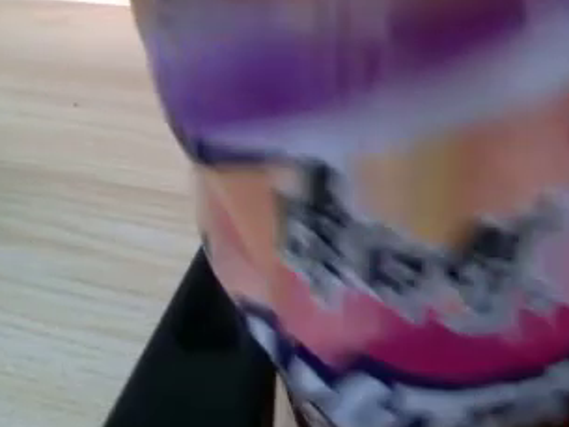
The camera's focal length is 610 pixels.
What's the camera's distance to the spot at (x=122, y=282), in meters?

0.253 meters

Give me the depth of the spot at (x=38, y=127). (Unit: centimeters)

35.6 centimeters

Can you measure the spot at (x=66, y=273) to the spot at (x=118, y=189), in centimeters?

5.6 centimeters

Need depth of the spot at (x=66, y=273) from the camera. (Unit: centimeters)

26.0 centimeters

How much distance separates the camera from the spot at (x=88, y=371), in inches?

8.7 inches

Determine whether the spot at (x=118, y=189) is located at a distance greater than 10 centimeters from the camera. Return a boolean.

true

